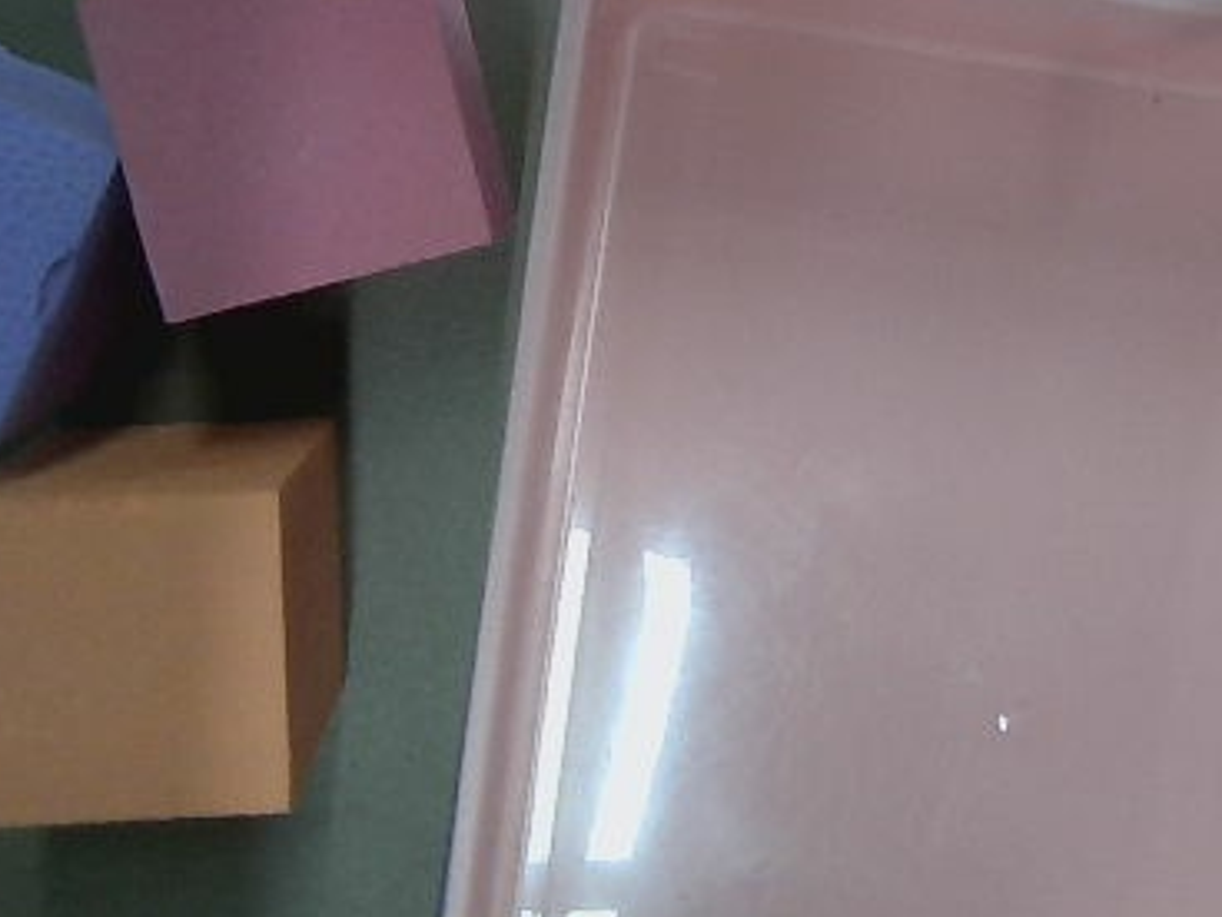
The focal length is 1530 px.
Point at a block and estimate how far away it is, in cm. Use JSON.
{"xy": [144, 609], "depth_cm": 28.0}
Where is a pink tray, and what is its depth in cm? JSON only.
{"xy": [1177, 536], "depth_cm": 36.1}
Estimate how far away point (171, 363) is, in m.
0.332
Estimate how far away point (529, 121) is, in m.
0.335
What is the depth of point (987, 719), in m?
0.361
